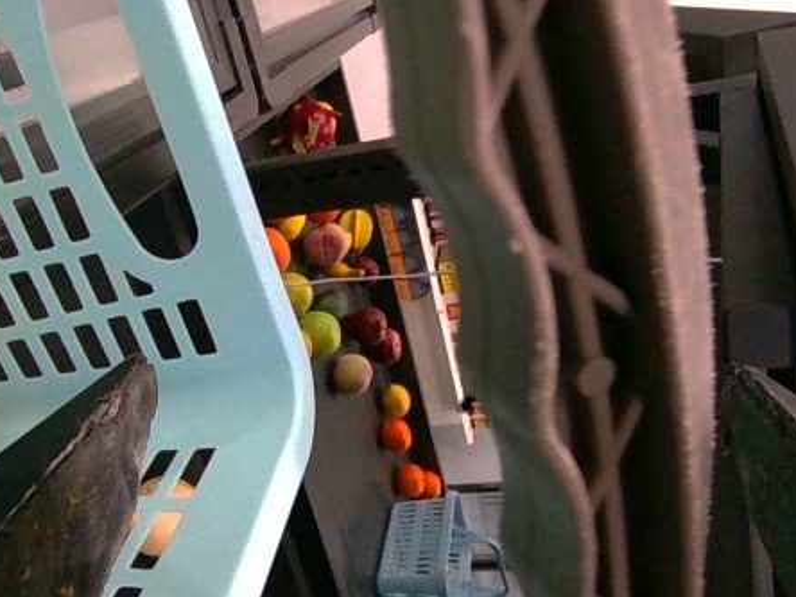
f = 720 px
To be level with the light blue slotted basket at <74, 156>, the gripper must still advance 160 mm.
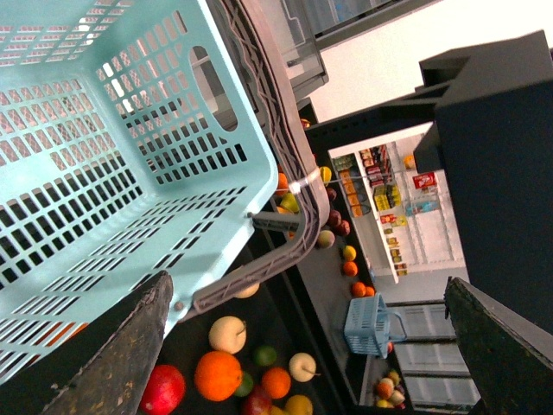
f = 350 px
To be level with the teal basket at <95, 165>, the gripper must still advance 332 mm.
